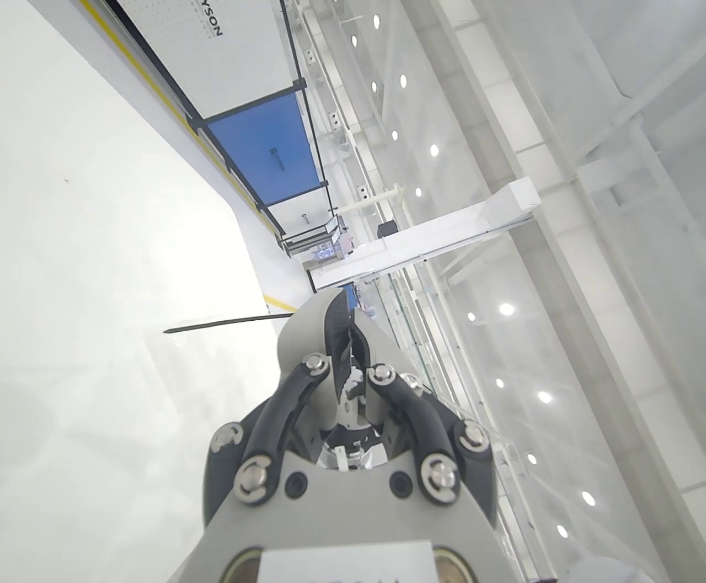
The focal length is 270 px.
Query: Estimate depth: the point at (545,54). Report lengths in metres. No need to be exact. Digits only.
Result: 2.16
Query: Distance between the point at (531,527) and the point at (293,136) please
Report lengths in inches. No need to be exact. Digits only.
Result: 265
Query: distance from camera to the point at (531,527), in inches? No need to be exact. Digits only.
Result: 163
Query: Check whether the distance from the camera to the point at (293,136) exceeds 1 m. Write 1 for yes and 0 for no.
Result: 1
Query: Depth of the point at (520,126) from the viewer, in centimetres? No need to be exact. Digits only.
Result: 243
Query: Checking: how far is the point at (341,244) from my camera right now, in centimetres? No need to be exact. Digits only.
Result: 395
